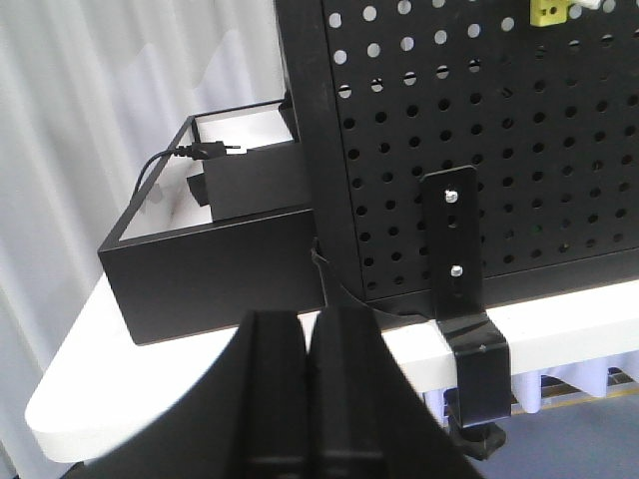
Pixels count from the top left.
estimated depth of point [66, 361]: 321 millimetres
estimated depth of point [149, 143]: 970 millimetres
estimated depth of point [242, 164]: 309 millimetres
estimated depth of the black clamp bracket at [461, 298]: 287 millimetres
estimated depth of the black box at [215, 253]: 301 millimetres
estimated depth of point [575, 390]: 1237 millimetres
